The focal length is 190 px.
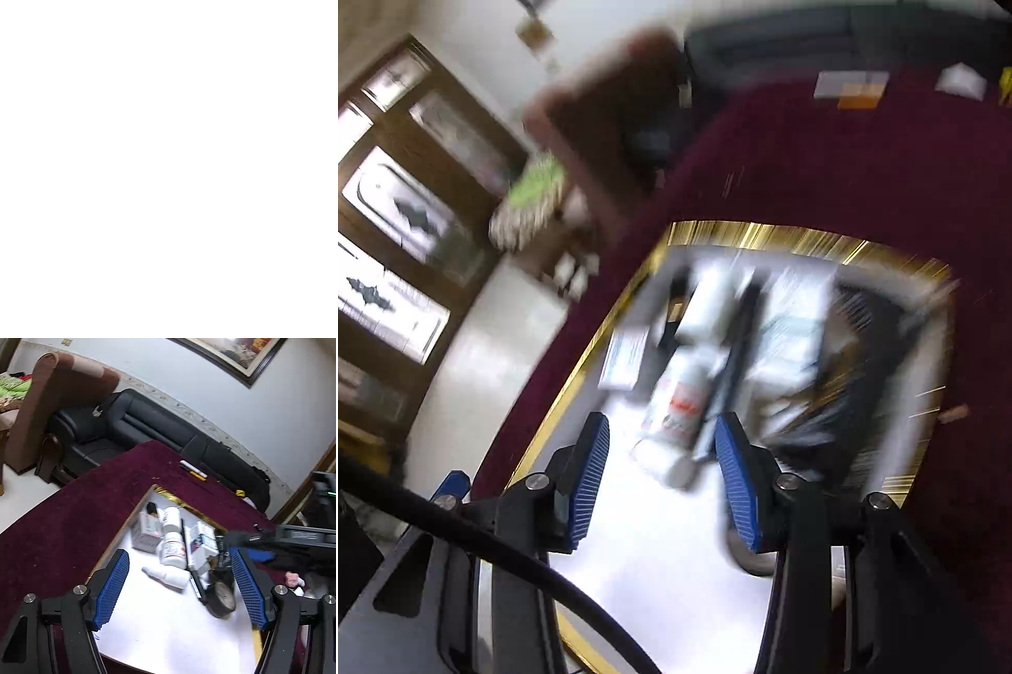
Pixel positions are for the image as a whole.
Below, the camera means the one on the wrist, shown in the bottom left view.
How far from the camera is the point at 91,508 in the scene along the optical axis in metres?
0.258

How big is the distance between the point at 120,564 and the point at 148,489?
31.4 cm

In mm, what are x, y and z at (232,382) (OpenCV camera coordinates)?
(599, -1176, 1402)

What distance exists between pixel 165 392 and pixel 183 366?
325 mm

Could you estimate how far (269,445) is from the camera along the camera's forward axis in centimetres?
163.2

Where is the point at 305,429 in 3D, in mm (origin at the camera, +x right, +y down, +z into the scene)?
(1455, -830, 1461)

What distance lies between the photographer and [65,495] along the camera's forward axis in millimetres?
242

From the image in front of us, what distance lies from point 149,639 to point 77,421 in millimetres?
1274

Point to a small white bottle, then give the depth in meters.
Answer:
(169, 574), 0.224 meters

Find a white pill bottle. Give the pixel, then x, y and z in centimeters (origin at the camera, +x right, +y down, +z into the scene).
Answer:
(171, 539), at (0.5, 4.9, 26.7)

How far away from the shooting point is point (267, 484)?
1.682 metres

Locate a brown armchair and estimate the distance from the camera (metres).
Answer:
[36, 406], 0.787 metres

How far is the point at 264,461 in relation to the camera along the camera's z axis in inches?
68.02

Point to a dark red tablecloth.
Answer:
(51, 531)

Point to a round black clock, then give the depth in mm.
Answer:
(222,595), 240 mm

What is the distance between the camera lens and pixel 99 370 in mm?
1084

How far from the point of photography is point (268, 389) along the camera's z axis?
4.480 ft

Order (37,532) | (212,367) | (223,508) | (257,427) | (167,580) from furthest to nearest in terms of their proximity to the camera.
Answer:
1. (257,427)
2. (212,367)
3. (223,508)
4. (167,580)
5. (37,532)

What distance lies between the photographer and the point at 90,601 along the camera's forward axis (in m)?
0.069

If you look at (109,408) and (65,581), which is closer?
(65,581)

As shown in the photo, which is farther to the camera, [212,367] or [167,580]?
[212,367]

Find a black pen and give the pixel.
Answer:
(194,575)

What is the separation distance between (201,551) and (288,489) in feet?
6.710
